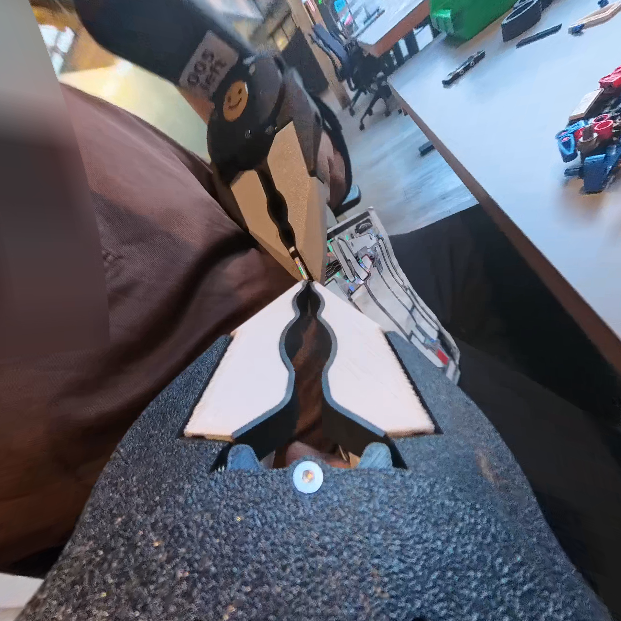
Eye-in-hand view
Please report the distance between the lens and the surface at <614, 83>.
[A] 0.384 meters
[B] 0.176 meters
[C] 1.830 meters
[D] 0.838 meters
B
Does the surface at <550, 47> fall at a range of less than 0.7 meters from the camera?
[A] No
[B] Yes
B
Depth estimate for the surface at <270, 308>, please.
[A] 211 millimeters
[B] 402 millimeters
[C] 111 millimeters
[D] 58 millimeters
C
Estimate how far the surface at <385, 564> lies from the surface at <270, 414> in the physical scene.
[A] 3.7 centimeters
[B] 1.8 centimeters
A
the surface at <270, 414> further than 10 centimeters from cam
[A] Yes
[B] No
B
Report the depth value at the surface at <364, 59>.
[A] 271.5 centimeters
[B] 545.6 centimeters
A
